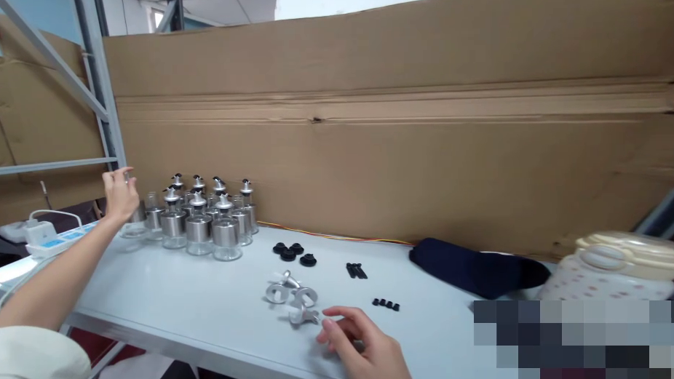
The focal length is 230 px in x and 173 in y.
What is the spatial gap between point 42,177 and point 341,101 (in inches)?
27.51

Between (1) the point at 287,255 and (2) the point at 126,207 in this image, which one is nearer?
(2) the point at 126,207

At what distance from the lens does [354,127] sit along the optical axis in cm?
53.5

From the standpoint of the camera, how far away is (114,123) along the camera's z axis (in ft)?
1.485

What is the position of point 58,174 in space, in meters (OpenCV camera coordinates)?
(-0.641, -0.051, 0.355)

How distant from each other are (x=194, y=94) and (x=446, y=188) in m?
0.619

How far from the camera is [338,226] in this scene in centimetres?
60.7

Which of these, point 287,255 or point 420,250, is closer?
point 287,255

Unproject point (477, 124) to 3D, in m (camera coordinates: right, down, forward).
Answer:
(0.240, -0.159, 0.557)

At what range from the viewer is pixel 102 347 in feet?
2.008

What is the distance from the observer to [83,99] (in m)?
0.382

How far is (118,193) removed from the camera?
0.990 ft

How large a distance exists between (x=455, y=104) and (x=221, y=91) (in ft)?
1.537

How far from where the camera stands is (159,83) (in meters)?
0.447

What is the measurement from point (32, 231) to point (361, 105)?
0.757 m

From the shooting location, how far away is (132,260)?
1.146 feet

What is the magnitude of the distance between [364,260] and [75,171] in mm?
750

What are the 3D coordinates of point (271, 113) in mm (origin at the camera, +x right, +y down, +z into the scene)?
(-143, -227, 507)

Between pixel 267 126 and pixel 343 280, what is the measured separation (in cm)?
44.6

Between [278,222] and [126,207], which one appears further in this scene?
[278,222]

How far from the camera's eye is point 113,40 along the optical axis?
1.306 ft
